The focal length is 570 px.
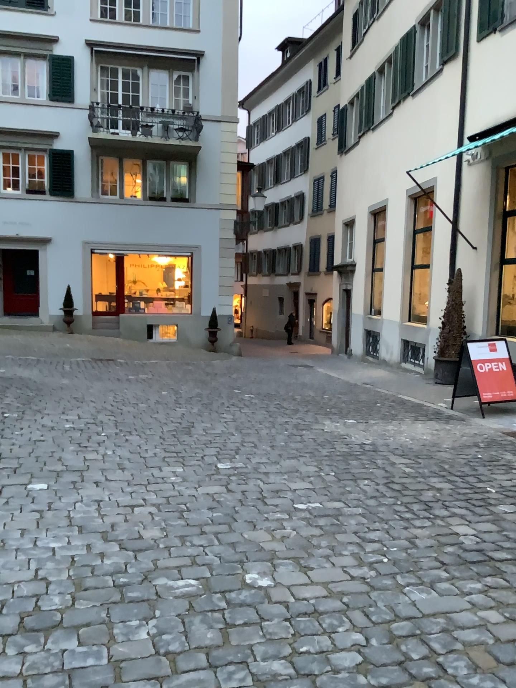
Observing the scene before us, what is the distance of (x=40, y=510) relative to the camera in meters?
3.26

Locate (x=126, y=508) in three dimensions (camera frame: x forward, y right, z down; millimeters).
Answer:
(3402, -775, 1018)

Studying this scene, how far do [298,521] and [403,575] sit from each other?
2.55ft

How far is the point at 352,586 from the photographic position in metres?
2.62

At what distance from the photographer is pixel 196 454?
470cm

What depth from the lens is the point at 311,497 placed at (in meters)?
3.82

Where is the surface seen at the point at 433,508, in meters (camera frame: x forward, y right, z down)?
(3.70, 1.14, 1.11)

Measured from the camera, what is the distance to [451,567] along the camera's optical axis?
9.40 feet

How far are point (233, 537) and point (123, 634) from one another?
3.31 ft

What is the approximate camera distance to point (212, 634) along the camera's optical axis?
85.7 inches

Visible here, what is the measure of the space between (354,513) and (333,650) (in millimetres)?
1452

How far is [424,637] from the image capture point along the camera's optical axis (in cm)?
226

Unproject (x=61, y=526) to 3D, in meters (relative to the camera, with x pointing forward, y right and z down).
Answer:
(3.06, -1.04, 1.02)

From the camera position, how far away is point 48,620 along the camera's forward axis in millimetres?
2211

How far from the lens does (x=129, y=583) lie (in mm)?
2521
